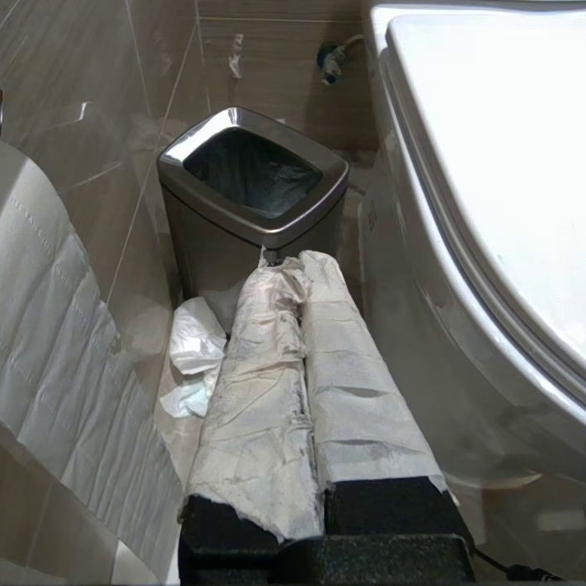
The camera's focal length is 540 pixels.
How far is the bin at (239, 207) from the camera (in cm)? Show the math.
Real size ≈ 25.5 cm
Edge pixels: (176, 255), (322, 146)
Size in the image = √((322 - 176)² + (255 - 146)²) = 182 px
Depth = focal length · real size / size in the image = 540 · 25.5 / 182 = 75.7 cm
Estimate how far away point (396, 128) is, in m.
0.536
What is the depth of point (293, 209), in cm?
65.3
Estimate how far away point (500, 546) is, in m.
0.668
